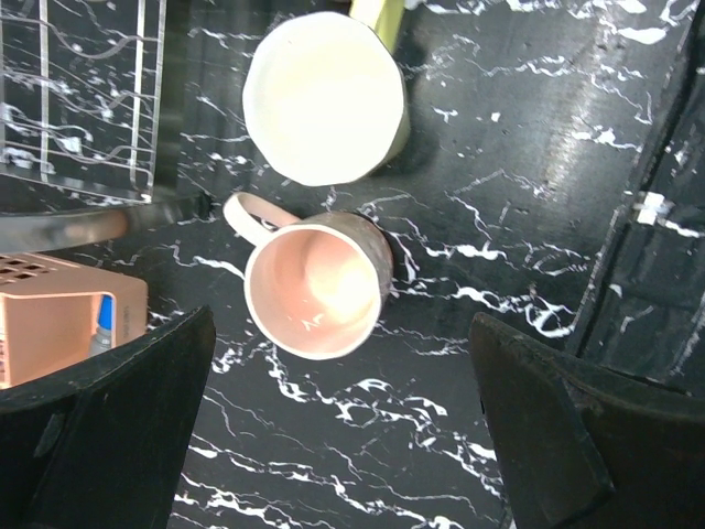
Question: Relative to where the pale pink mug at pixel <320, 270> is in the frame, is the yellow mug at pixel <324, 93> up or down?
[a] up
[b] down
Answer: [a]

Question: Thinking about the pale pink mug at pixel <320, 270>, would the yellow mug at pixel <324, 93> need to go farther away from the camera or closer to the camera to end up in the same spot?
[a] closer
[b] farther
Answer: [b]

Question: hand left of the pale pink mug at pixel <320, 270>?
[a] No
[b] Yes
Answer: [a]

